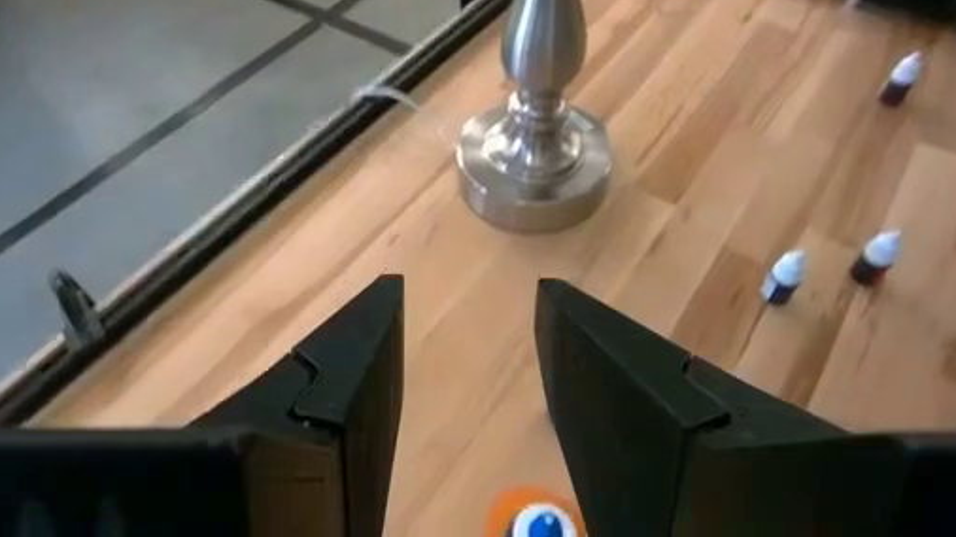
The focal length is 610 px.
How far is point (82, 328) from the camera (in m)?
0.447
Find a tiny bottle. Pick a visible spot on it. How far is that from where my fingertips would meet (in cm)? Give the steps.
Where the fingertips would meet: pixel (480, 308), depth ≈ 11.0 cm
Tiny bottle: pixel (879, 256), depth ≈ 41.4 cm
Forward = object depth - fingertip depth = 41.4 - 11.0 = 30.4 cm
Right of the fingertips ≈ 30.1 cm
Down from the fingertips ≈ 1.8 cm
Straight-line distance = √(forward² + right² + down²) = √(30.4² + 30.1² + 1.8²) = 42.8 cm
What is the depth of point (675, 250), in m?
0.471
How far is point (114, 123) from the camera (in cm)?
226.7
